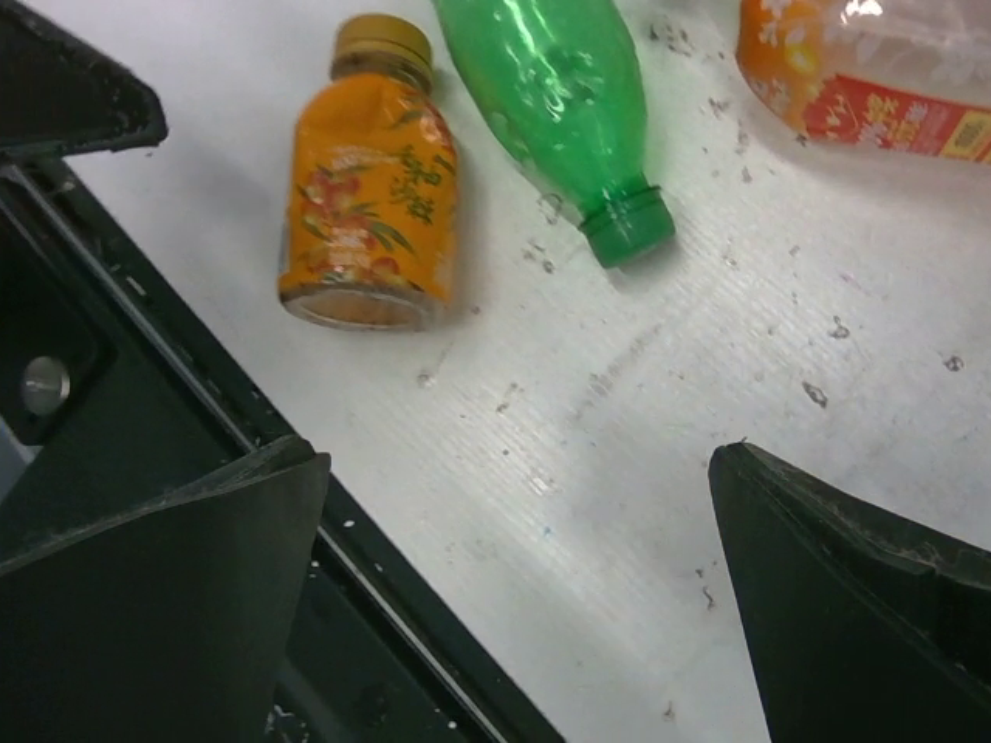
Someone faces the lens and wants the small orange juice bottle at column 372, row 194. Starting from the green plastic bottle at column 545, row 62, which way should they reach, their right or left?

right

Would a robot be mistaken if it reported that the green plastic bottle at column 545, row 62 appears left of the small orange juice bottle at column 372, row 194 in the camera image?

yes

